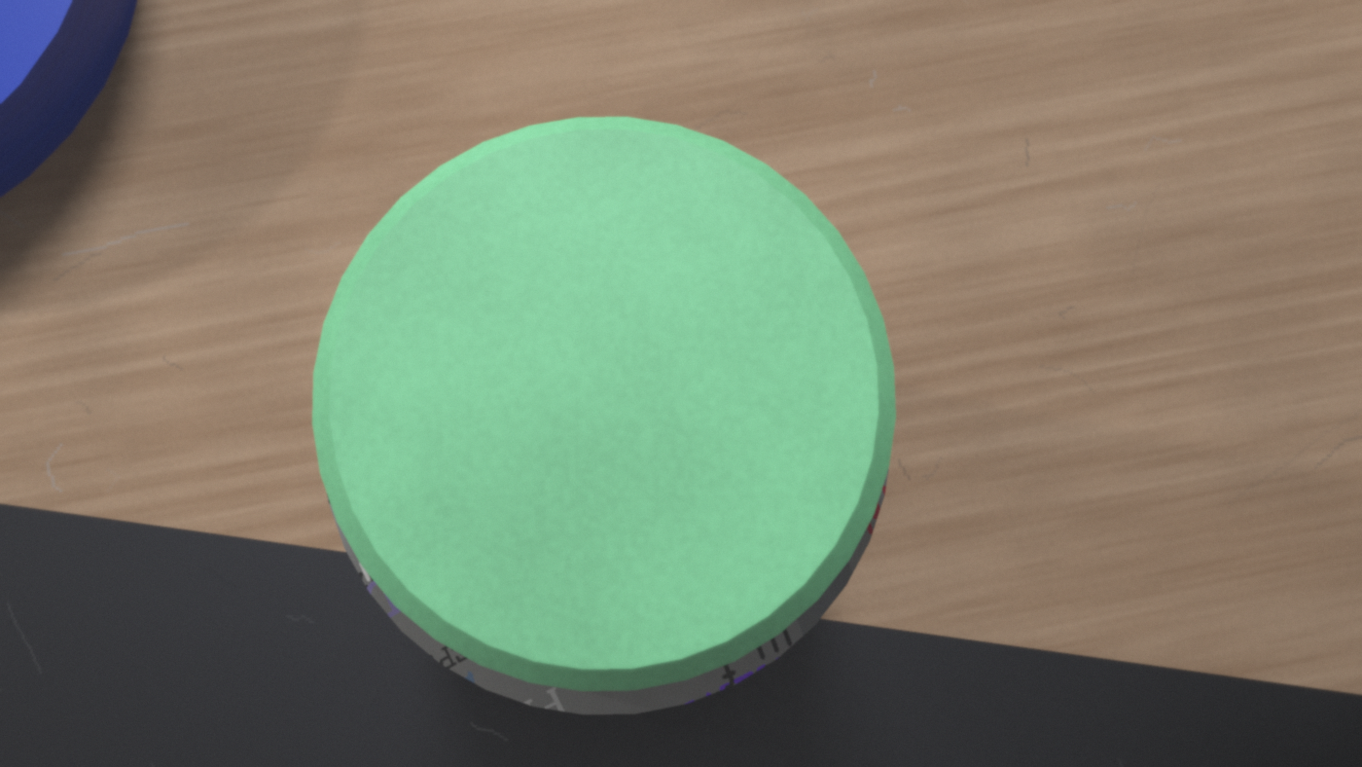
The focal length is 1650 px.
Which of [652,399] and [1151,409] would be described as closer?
[652,399]

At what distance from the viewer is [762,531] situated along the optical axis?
0.515 feet

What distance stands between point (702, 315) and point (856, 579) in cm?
12.2

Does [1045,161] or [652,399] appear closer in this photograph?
[652,399]

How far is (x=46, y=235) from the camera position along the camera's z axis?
0.279 m

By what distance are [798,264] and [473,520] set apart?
40 millimetres

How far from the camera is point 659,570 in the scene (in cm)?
15.6

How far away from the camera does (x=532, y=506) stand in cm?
15.7

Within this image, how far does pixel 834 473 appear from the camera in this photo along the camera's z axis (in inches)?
6.23

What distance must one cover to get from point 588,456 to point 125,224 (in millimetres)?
153

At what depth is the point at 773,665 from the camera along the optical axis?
27.0cm

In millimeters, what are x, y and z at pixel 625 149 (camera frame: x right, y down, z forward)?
(-6, -23, 163)

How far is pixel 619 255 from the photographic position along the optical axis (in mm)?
161

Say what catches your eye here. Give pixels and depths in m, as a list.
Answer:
- jar [604,415]: 0.158 m

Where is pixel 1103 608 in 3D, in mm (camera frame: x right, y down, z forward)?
(70, 37, 274)

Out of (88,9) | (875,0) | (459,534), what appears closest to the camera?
(459,534)

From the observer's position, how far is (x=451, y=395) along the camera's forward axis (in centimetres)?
15.8
